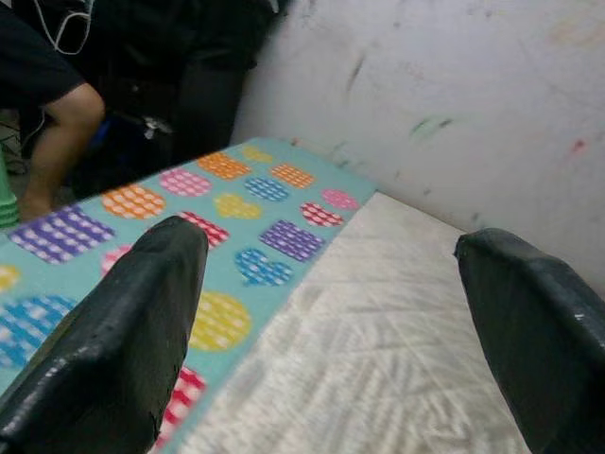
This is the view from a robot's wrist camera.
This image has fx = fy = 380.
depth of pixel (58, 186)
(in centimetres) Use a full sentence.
From where the picture was taken, pixel (58, 186) is about 108.7 centimeters away.

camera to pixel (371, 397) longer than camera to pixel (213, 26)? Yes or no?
No

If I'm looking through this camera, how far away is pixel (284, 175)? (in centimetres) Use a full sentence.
The depth at pixel (284, 175) is 116.8 centimeters.

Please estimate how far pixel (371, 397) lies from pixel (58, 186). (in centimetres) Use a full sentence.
Pixel (58, 186) lies at a distance from pixel (371, 397) of about 101.5 centimeters.

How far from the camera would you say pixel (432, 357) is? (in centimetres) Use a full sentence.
The camera sees pixel (432, 357) at a depth of 70.2 centimeters.

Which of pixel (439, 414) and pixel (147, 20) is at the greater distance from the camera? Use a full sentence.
Of pixel (439, 414) and pixel (147, 20), the one farther from the camera is pixel (147, 20).

